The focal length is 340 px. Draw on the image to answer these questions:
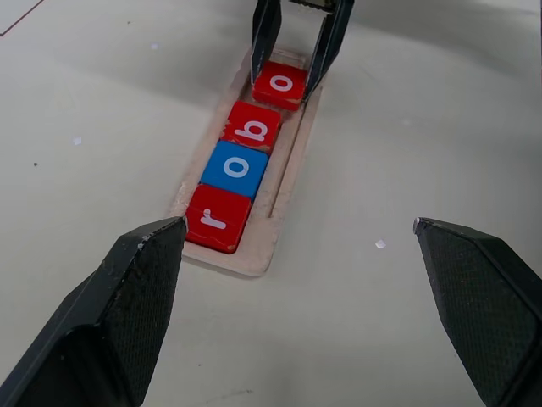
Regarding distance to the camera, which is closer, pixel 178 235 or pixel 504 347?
pixel 504 347

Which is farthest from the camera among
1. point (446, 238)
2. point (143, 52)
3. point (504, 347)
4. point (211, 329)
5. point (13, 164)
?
point (143, 52)

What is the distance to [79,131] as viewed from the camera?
20.1cm

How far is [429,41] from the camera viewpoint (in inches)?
10.62

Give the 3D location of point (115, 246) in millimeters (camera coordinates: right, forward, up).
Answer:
(-34, 72, -9)

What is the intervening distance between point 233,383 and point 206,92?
0.174m

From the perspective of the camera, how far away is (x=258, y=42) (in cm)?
21.1

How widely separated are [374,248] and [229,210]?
0.082 meters

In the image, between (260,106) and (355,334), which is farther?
(260,106)

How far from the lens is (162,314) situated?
0.263 ft

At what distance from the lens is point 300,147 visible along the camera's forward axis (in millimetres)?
206

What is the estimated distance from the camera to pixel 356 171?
0.206 m

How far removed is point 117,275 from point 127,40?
0.754 ft

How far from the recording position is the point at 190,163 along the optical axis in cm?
19.9

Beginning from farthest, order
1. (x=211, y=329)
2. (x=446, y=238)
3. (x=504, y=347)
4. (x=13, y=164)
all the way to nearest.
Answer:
(x=13, y=164) → (x=211, y=329) → (x=446, y=238) → (x=504, y=347)

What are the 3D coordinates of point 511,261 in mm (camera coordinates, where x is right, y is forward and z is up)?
(50, 69, -12)

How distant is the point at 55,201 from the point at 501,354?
20.2 cm

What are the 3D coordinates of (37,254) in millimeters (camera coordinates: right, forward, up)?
(-118, 166, -25)

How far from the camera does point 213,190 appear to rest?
0.594 ft

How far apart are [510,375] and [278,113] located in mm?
176

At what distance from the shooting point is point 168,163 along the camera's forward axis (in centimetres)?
19.7

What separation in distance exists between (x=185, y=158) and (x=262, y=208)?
2.27 inches

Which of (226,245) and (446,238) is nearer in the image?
(446,238)
